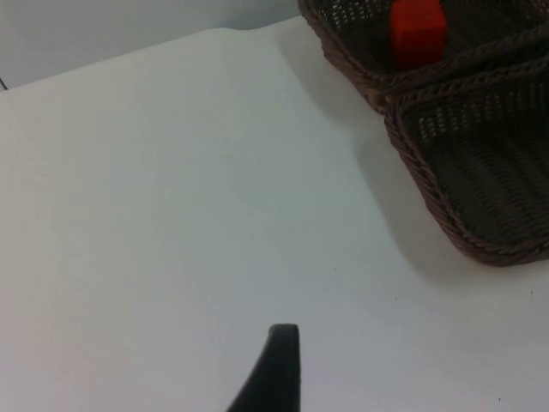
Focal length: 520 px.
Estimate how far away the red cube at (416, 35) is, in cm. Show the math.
Real size ≈ 5.4 cm
Endpoints: (391, 35), (445, 35)
Apparent size = 445 - 391 = 54 px
Distance from the camera = focal length · real size / apparent size = 520 · 5.4 / 54 = 52.0 cm
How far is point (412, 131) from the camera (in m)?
0.49
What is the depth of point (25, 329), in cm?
46.0
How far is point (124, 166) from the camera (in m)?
0.56
